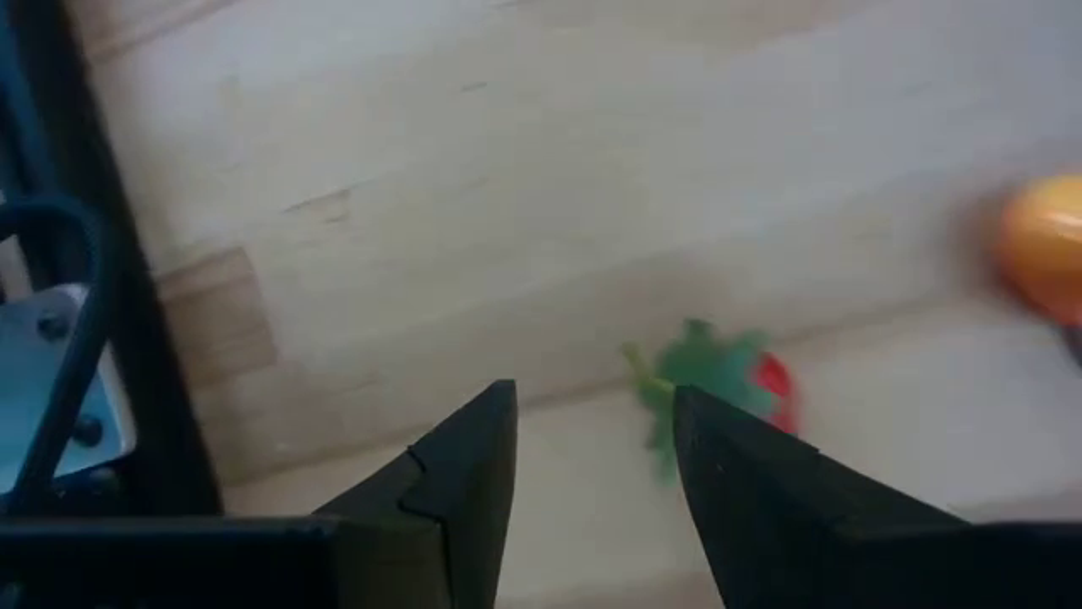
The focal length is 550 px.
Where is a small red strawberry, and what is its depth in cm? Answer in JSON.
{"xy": [734, 376], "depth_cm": 15.0}
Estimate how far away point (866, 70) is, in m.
0.143
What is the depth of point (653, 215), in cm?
15.2
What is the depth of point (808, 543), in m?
0.061
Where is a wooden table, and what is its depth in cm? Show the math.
Position in the image: (506, 202)
Endpoints: (164, 304), (1011, 304)
Span in pixels = 1011 - 164 = 847 px
True span ≈ 24.3 cm
Depth = focal length × true span / span in pixels = 550 × 24.3 / 847 = 15.8 cm
